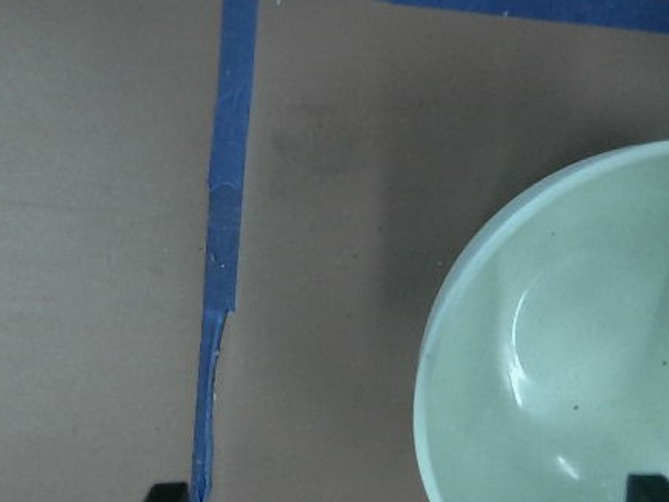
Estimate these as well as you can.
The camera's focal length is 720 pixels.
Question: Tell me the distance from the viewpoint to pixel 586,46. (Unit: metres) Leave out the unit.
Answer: 0.205

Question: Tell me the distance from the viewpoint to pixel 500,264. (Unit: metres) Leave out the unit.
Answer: 0.212

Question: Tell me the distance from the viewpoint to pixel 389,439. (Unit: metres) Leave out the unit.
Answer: 0.238

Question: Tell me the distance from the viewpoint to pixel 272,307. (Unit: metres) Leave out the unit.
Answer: 0.223

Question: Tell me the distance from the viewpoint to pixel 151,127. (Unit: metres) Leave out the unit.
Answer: 0.207

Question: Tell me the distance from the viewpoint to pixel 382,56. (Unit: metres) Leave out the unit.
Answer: 0.204

